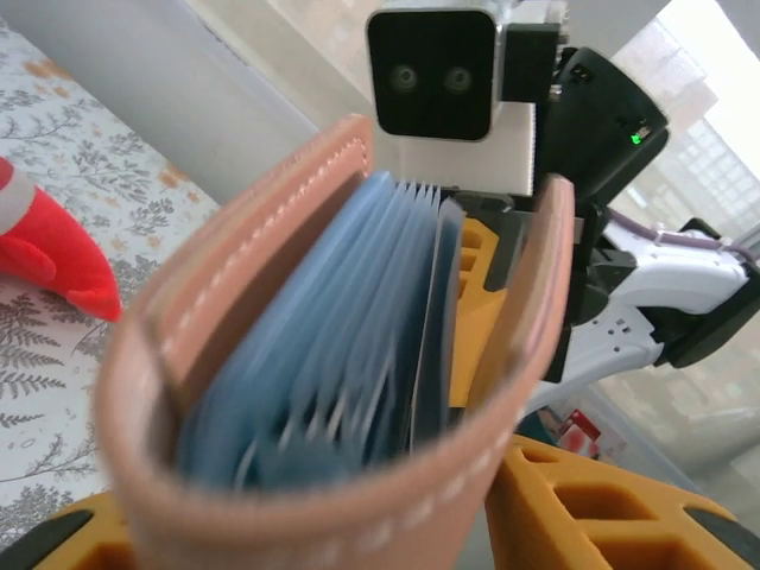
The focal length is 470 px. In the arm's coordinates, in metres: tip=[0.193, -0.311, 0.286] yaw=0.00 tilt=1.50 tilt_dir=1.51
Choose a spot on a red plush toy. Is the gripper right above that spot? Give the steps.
Red plush toy: pixel (49, 249)
Going straight down, the gripper lands: below the image
Gap right in the image ≈ -0.137 m
Gap up in the image ≈ 0.252 m
Image right, in the arm's axes = (cos(yaw), sin(yaw)) = (cos(0.00), sin(0.00)) = (1.000, 0.000)
Image up, in the arm's axes = (-sin(yaw), cos(yaw)) = (0.000, 1.000)
Move = gap right * image right + gap up * image up = -0.137 * (1.000, 0.000) + 0.252 * (0.000, 1.000) = (-0.137, 0.252) m
Target = tip + move = (0.193, -0.311) + (-0.137, 0.252) = (0.056, -0.059) m
Distance to move = sqrt((-0.137)^2 + 0.252^2) = 0.287 m
Lined up (within 0.02 m)? 0.287 >= 0.02, so no
